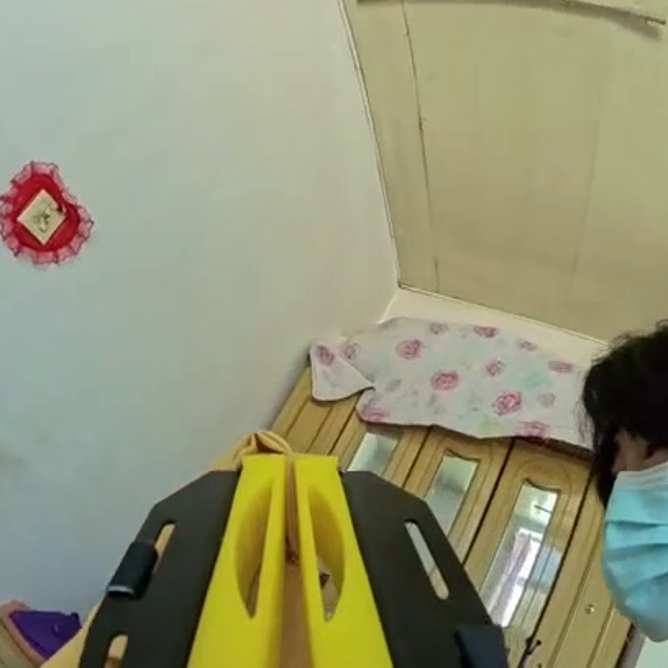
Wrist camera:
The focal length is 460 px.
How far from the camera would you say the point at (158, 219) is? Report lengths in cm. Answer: 176.8
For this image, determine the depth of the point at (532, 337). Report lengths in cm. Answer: 346.9
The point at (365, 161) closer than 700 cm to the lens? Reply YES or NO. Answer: YES
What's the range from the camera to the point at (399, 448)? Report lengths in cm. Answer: 253.7
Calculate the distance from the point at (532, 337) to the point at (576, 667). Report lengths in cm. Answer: 238.2
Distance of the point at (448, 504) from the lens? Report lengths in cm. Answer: 229.3
